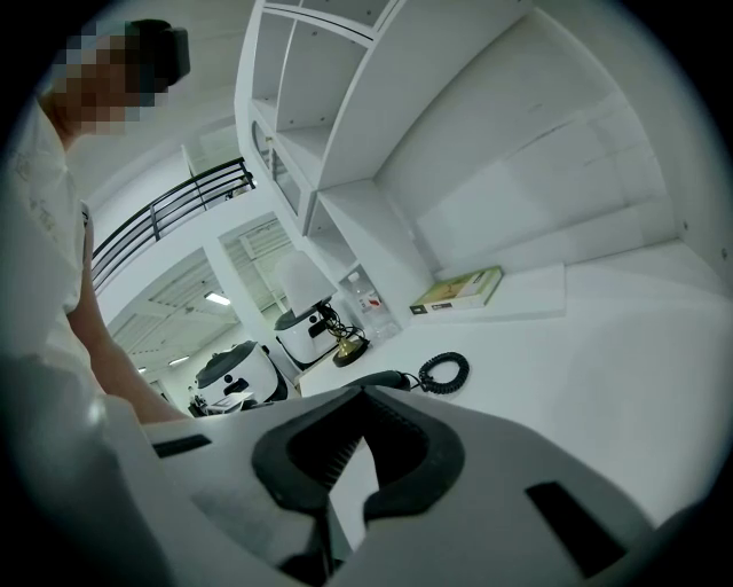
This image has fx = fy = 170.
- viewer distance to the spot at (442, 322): 38cm
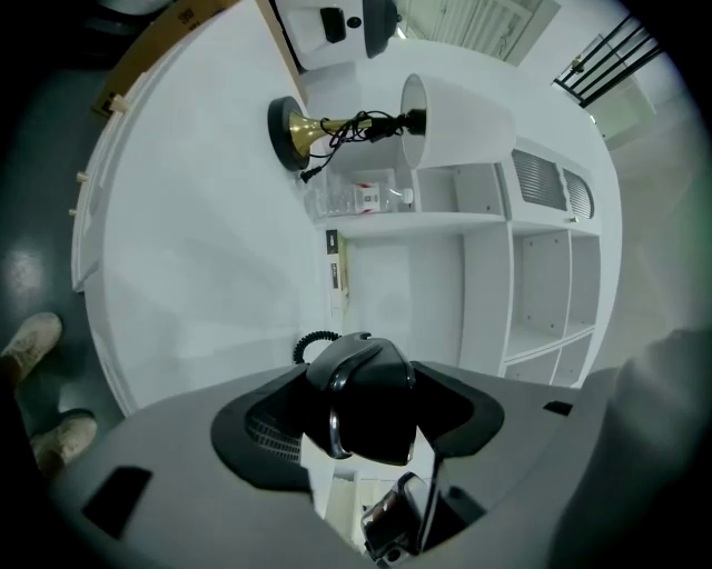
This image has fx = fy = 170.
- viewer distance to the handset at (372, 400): 8cm
